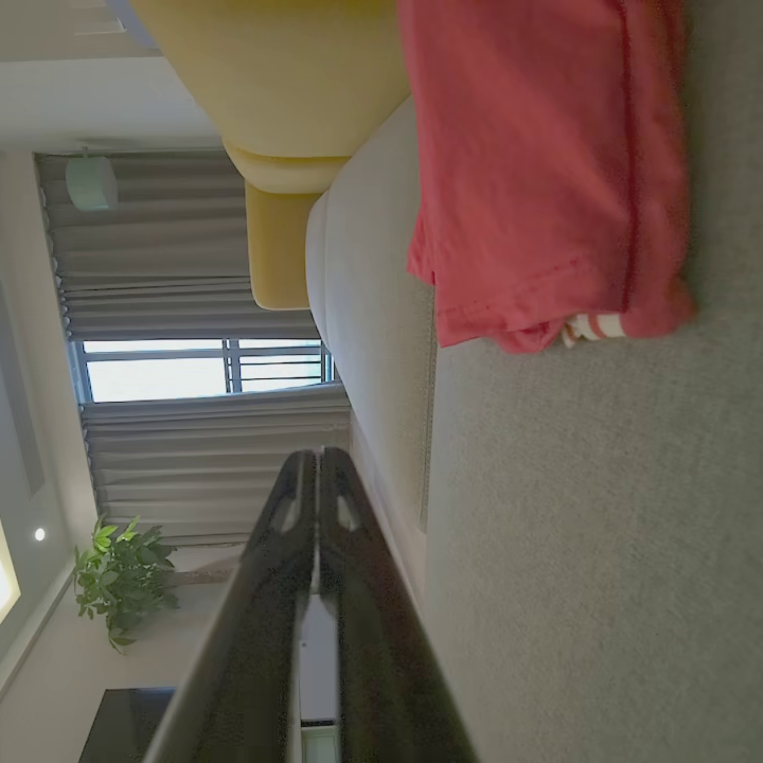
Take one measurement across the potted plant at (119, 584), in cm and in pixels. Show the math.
True span ~ 61.1 cm
Edge pixels: (76, 589), (170, 579)
Span in the image = sqrt((170 - 76)**2 + (589 - 579)**2) = 95 px
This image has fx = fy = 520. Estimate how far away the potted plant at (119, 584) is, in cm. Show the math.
Depth = focal length * true span / span in the image = 520 * 61.1 / 95 = 334.4 cm
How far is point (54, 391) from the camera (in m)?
3.755
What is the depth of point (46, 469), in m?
3.844
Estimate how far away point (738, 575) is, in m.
0.132
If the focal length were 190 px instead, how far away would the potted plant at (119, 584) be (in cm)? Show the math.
Depth = focal length * true span / span in the image = 190 * 61.1 / 95 = 122.2 cm
